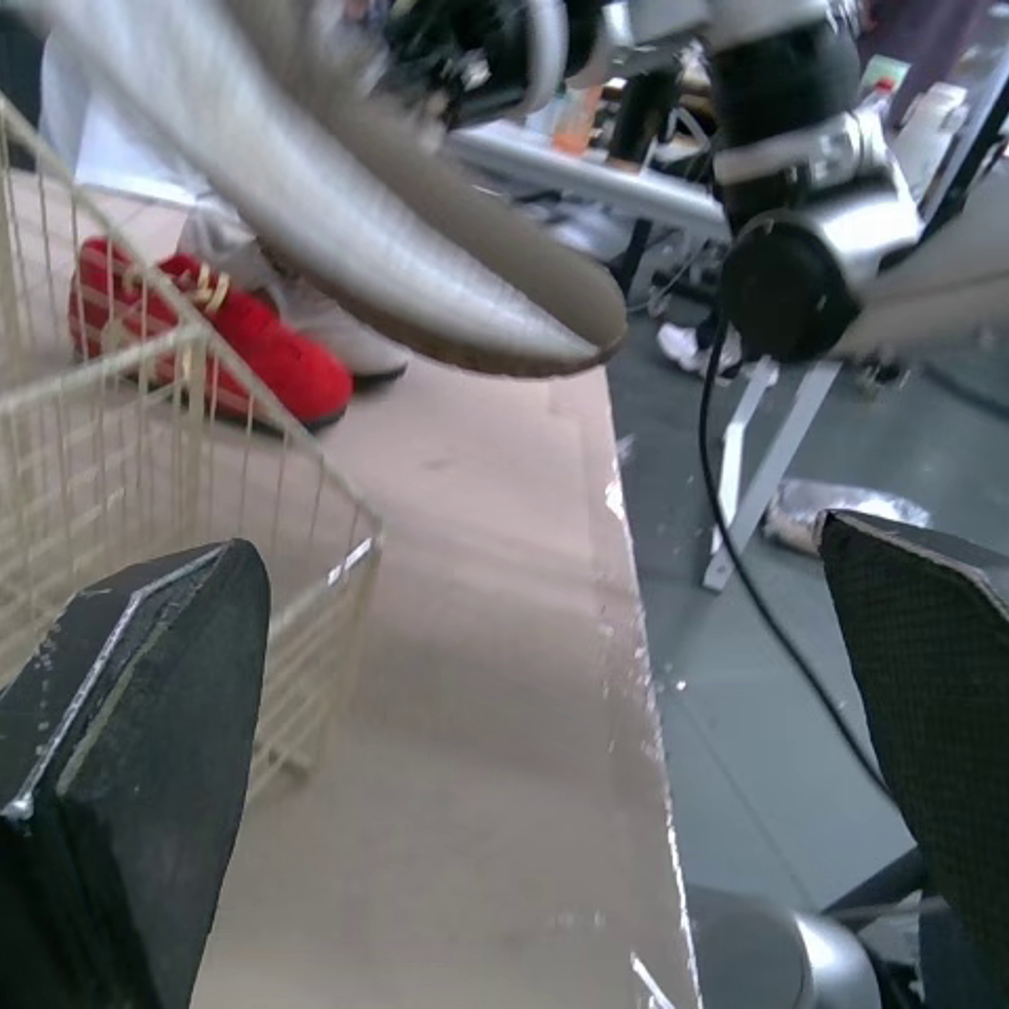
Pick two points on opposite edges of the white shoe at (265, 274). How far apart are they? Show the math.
Physical size ≈ 15.3 cm
Edge pixels: (189, 218), (400, 375)
Size in the image = √((400 − 189)² + (375 − 218)²) = 263 px
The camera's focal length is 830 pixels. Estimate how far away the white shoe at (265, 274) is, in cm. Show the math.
Distance = focal length × physical size ÷ size in the image = 830 × 15.3 ÷ 263 = 48.3 cm
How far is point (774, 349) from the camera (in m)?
0.358
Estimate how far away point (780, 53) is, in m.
0.314
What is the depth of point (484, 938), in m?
0.241
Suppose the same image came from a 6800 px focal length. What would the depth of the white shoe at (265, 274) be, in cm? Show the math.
Distance = focal length × physical size ÷ size in the image = 6800 × 15.3 ÷ 263 = 395.6 cm
